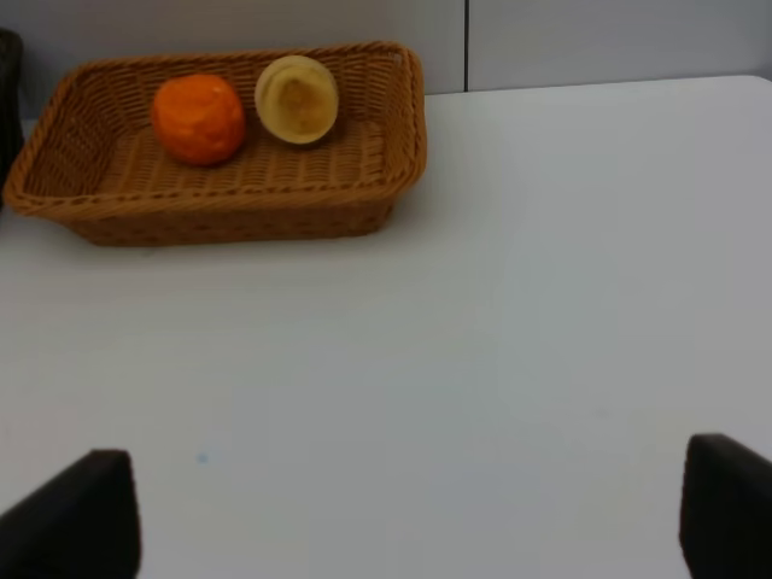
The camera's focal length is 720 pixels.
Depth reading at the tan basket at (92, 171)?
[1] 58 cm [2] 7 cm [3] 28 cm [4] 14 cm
1
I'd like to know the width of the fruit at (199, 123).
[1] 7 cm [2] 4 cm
1
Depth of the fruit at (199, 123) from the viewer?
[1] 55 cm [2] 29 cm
1
